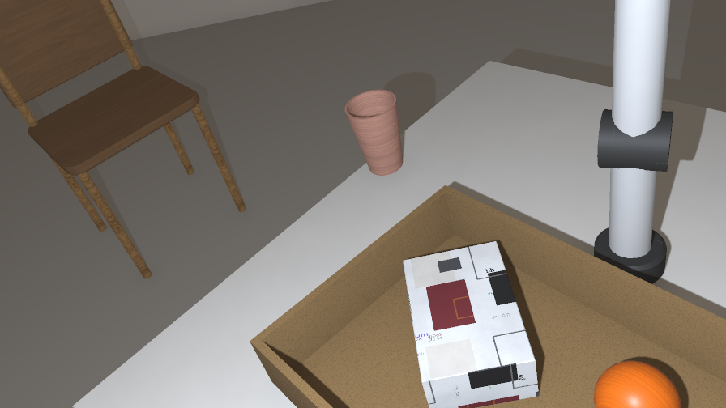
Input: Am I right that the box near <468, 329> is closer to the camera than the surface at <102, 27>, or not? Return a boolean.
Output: True
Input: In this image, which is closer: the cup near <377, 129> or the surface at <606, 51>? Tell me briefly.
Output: Closer: the cup near <377, 129>
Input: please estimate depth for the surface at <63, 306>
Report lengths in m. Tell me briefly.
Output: It's roughly 2.058 metres from the lens.
